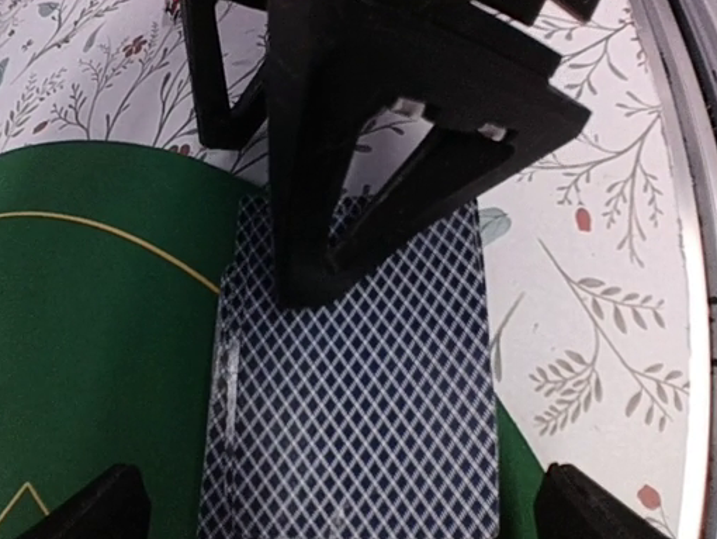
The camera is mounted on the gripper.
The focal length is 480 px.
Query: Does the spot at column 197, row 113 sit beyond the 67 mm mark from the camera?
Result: Yes.
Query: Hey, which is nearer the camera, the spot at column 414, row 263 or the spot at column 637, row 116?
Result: The spot at column 414, row 263.
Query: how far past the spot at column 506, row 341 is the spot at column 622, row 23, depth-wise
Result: 41 mm.
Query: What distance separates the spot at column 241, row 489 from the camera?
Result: 100 mm.
